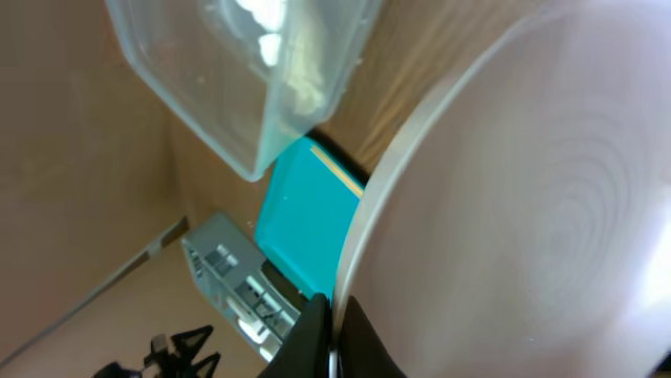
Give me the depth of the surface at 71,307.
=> Roughly 955 mm from the viewpoint.
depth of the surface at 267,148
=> Its depth is about 253 mm.
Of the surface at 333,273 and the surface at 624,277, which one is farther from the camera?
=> Farther: the surface at 333,273
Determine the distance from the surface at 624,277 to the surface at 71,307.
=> approx 1224 mm
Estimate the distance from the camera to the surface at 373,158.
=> It's 340 mm away.
